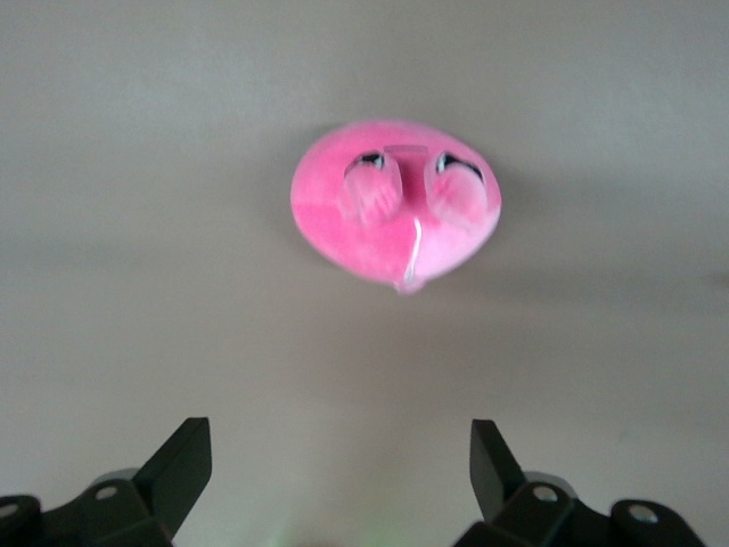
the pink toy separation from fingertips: 7 in
